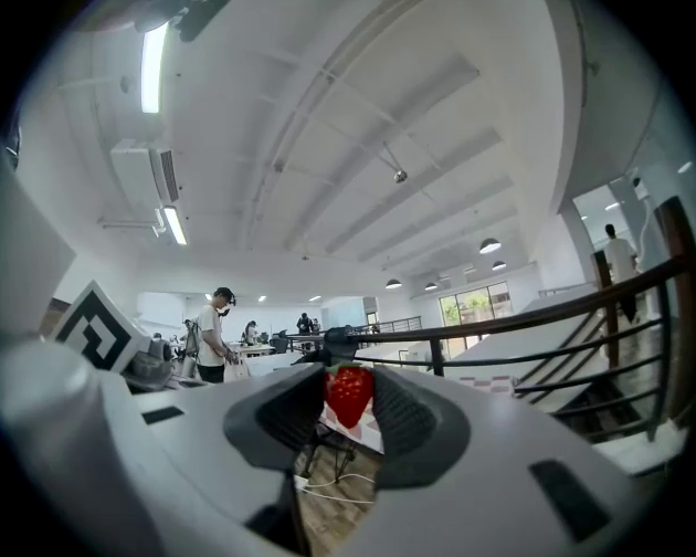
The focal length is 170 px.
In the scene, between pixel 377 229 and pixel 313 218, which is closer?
pixel 313 218

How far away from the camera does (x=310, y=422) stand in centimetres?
7.6

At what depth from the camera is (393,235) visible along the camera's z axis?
4384 mm

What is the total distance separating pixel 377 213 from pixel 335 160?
1.574 metres

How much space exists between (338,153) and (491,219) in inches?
167.01

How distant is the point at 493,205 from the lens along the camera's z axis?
305.7cm

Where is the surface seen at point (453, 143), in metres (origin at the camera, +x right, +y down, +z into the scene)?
(1.712, -2.212, 1.996)

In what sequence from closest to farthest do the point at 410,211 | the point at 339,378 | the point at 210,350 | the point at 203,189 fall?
the point at 339,378, the point at 210,350, the point at 203,189, the point at 410,211

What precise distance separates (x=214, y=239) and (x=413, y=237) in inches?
199.82

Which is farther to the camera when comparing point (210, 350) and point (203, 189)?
point (203, 189)

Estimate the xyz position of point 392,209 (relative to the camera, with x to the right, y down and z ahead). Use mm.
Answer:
(952, -1476, 3345)

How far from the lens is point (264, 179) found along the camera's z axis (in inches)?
86.25

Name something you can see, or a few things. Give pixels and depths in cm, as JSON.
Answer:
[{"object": "strawberry", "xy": [350, 399], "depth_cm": 8.6}]

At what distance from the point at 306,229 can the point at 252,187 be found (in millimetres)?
1512

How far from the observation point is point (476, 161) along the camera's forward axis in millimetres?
2224

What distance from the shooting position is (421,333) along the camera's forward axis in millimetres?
980

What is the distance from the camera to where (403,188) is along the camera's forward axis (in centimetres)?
296.5

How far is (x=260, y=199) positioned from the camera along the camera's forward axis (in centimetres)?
245.8
